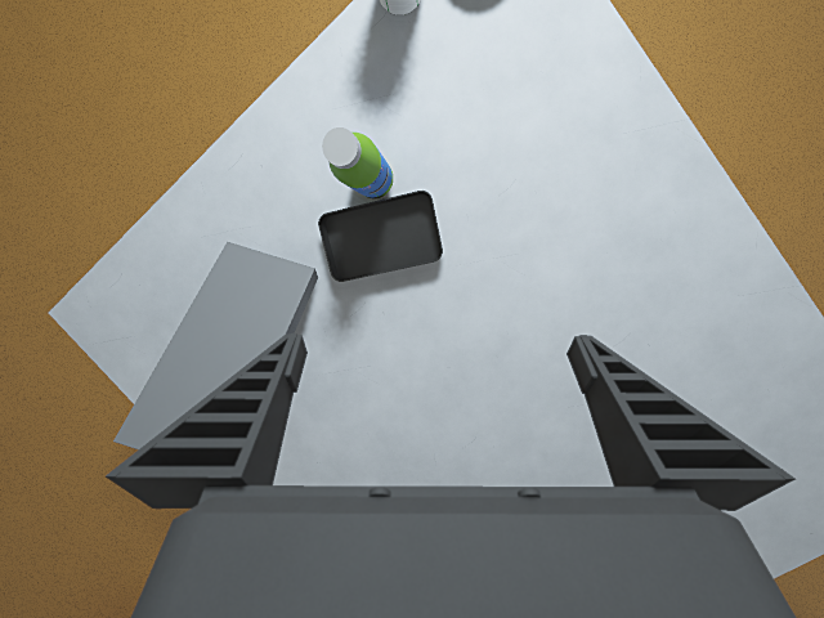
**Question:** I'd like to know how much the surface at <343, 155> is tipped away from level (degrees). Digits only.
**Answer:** 0

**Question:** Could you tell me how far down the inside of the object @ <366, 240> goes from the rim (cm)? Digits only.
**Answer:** 2.4

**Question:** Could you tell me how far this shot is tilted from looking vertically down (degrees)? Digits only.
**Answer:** 12

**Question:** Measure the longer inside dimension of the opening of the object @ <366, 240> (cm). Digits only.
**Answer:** 13.9

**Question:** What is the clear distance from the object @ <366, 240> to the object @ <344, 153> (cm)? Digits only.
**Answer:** 0.6

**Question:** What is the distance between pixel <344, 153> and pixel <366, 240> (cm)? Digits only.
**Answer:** 16.8

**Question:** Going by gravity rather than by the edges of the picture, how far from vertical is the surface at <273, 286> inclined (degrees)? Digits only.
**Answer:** 57

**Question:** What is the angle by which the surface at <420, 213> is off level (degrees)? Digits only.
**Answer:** 0

